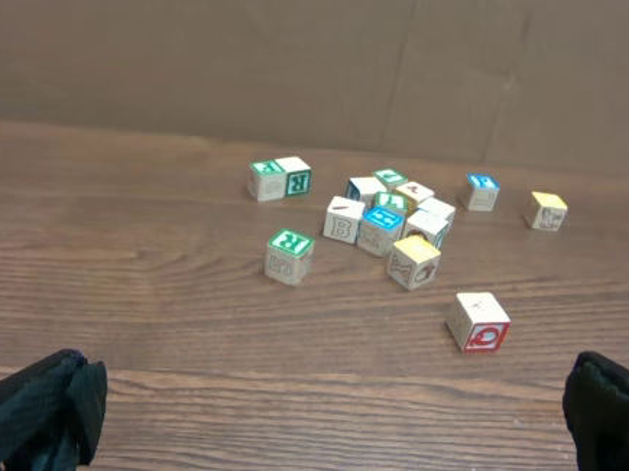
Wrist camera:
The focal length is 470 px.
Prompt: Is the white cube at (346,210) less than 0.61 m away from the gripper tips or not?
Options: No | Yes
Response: Yes

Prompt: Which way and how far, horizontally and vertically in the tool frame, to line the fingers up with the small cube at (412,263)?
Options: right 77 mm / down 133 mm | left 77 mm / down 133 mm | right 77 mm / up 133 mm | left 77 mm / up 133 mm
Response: right 77 mm / down 133 mm

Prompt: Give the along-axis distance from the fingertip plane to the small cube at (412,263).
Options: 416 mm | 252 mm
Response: 252 mm

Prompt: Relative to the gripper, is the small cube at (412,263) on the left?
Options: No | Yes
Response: No

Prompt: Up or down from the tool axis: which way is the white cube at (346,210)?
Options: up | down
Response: down

